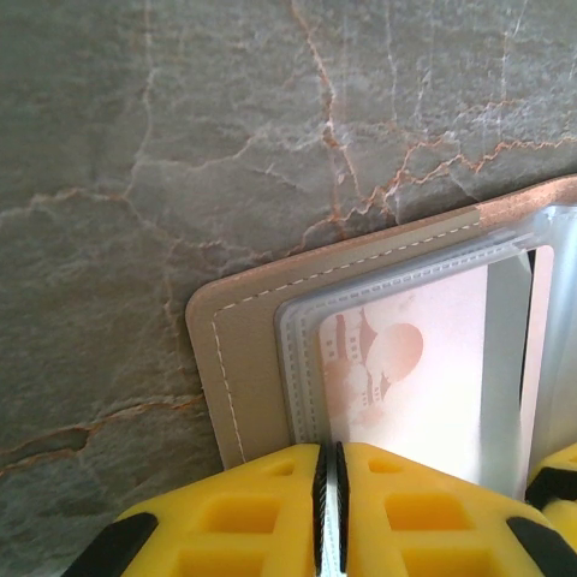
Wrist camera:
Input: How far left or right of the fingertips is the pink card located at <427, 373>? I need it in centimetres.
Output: 2.0 centimetres right
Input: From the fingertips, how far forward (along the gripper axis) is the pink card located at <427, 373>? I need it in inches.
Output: 0.4 inches
